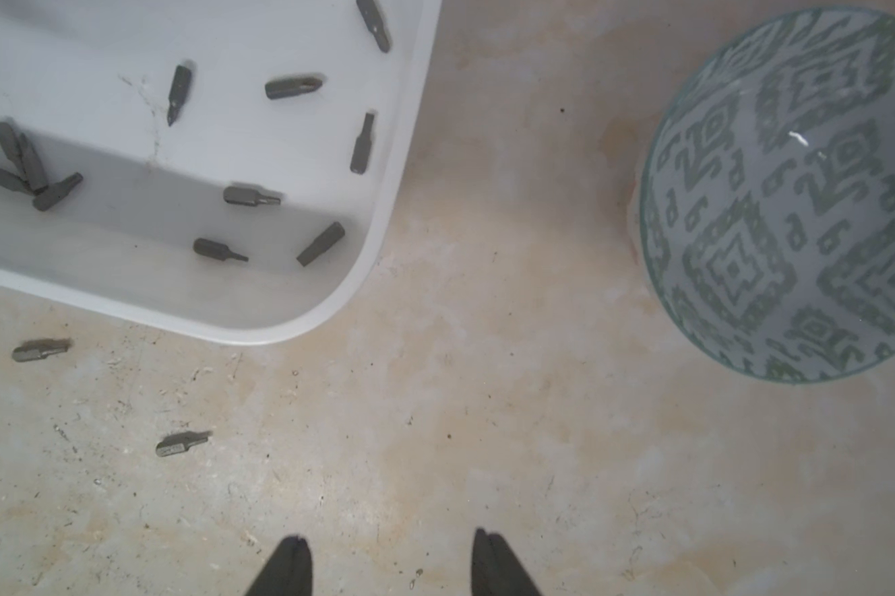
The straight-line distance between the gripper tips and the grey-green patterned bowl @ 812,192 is 22.1 cm.
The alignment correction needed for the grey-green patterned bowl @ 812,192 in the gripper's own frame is 17.8 cm to the right and 3.2 cm up.
